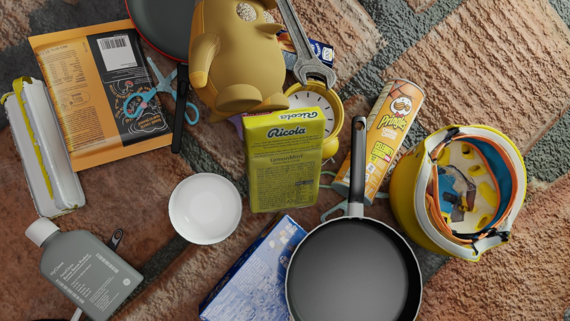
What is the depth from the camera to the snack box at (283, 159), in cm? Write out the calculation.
Edge pixels: (283, 109), (283, 210)
True span parallel to the image plane ≈ 15.9 cm
Span in the image = 210 − 109 = 101 px
Focal length ≈ 410 px
Depth = focal length × true span / span in the image = 410 × 15.9 / 101 = 64.5 cm
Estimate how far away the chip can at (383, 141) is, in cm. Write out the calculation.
Edge pixels: (406, 79), (346, 197)
True span parallel to the image plane ≈ 22.7 cm
Span in the image = √((406 − 346)² + (197 − 79)²) = 132 px
Depth = focal length × true span / span in the image = 410 × 22.7 / 132 = 70.5 cm
